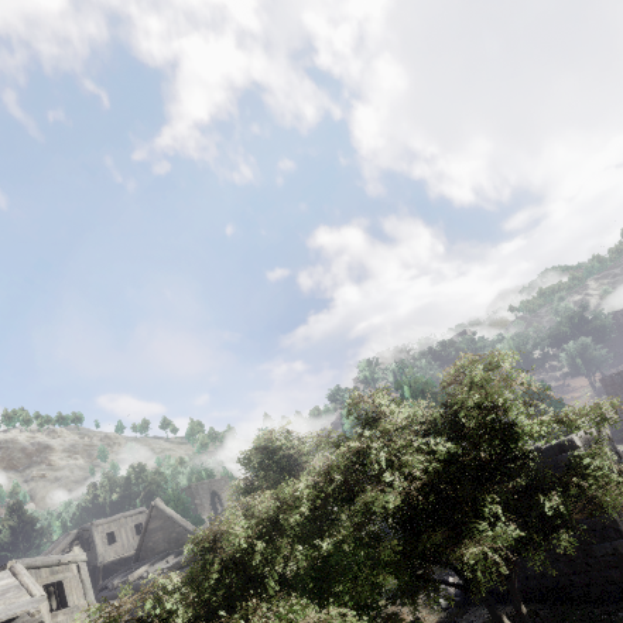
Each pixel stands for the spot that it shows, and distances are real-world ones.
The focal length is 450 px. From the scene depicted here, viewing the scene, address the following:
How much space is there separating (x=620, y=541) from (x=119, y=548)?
32476 mm

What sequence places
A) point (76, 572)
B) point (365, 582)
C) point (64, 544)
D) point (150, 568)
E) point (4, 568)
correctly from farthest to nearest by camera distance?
point (64, 544) > point (150, 568) > point (76, 572) > point (4, 568) > point (365, 582)

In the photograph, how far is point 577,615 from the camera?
12586mm

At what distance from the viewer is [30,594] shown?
12.7 m

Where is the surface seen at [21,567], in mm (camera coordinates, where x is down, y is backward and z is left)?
(8860, -13949, 9989)

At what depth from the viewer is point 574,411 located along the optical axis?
11.5 m

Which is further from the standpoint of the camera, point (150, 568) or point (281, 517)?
point (150, 568)

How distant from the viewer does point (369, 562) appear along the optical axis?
913cm

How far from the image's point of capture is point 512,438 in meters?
10.1

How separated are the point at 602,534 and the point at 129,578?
21741 mm

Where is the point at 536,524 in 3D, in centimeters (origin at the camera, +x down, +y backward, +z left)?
(514, -1045, -527)

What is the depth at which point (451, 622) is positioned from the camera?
50.8 ft

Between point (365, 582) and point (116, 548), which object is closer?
point (365, 582)

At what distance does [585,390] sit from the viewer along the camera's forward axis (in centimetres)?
7299

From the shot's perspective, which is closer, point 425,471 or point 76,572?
point 425,471

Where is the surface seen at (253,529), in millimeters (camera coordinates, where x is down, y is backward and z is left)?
(4699, -9047, 1257)

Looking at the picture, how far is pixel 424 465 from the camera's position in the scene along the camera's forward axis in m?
9.91

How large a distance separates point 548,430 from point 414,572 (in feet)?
15.9

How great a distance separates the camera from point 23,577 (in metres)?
13.4

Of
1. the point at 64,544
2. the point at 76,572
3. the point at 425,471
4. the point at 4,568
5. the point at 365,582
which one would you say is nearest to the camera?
the point at 365,582

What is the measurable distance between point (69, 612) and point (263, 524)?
11200mm

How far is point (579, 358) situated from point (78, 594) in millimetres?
74691

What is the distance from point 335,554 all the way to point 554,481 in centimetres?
608
